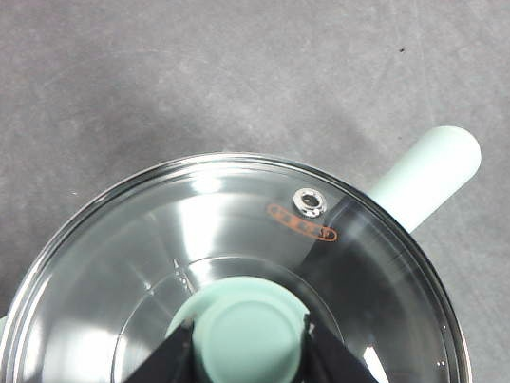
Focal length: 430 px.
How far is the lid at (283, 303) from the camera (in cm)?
14.9
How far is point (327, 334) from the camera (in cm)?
10.7
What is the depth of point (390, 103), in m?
0.365
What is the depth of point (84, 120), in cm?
33.6
